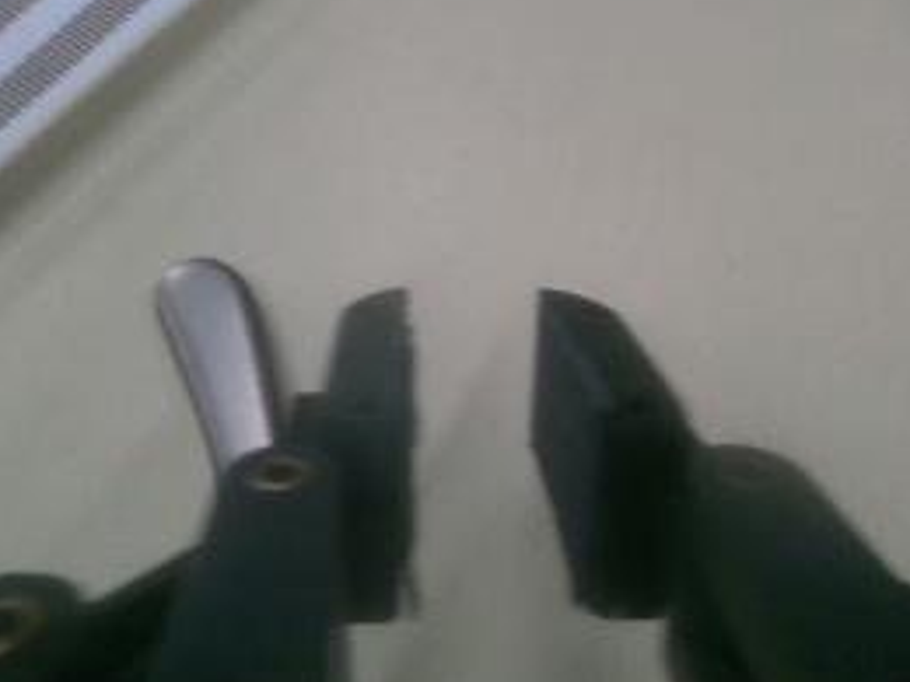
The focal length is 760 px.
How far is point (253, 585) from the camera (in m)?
0.06
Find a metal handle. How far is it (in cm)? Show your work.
Pixel: (218, 347)
Endpoints: (178, 376), (267, 343)
Apparent size = √((267 − 178)² + (376 − 343)²) = 95 px
True size ≈ 1.8 cm
Depth = focal length × true size ÷ apparent size = 760 × 1.8 ÷ 95 = 14.4 cm
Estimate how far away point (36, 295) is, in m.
0.15
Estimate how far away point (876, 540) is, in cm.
13.4
